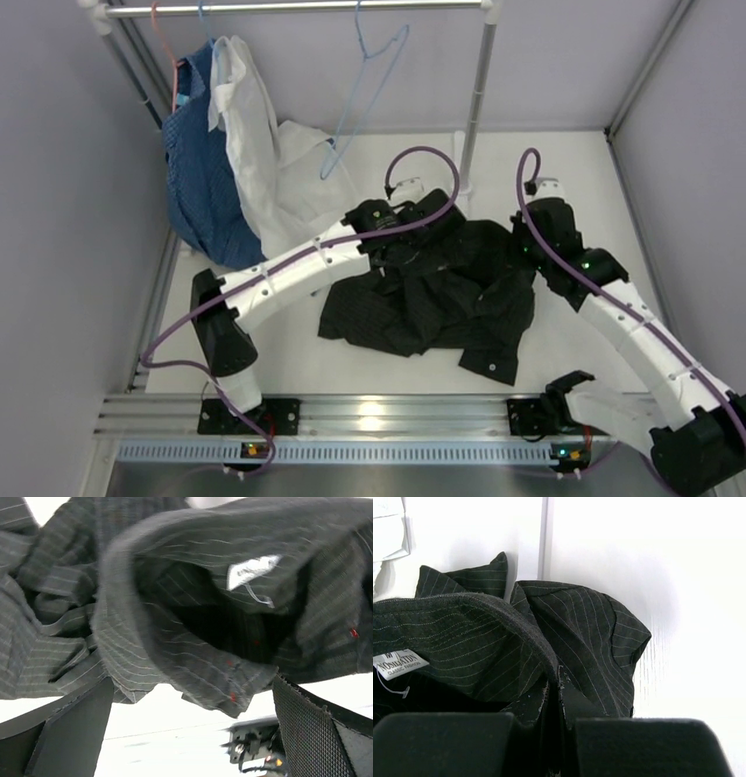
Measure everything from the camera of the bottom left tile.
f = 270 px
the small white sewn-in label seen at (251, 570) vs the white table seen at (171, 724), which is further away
white table
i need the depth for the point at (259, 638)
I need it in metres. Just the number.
0.354
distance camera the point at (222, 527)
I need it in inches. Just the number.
5.5
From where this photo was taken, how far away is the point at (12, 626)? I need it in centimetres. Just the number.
30.7
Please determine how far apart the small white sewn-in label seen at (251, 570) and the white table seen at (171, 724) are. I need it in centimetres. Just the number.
28.9
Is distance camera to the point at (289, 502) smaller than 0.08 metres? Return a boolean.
false
